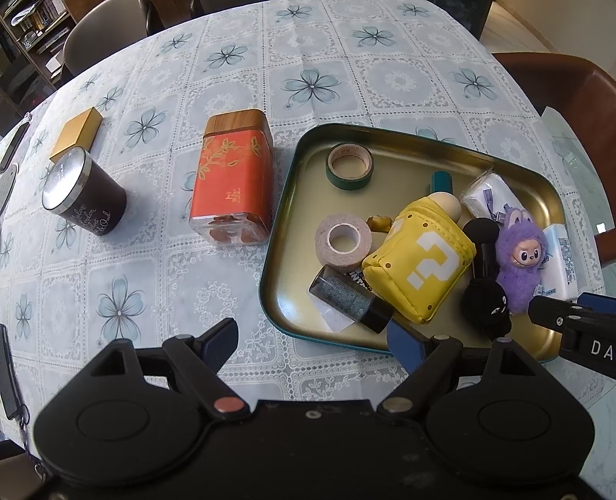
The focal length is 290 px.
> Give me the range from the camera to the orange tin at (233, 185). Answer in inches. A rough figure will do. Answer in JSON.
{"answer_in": 9}
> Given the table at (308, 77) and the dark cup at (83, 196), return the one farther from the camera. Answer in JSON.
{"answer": "table"}
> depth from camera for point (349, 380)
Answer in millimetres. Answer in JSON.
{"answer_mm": 229}
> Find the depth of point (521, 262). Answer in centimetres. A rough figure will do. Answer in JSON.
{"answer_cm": 21}
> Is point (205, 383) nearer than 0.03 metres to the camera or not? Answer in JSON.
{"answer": false}
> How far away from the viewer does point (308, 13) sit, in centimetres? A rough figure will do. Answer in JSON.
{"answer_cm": 41}
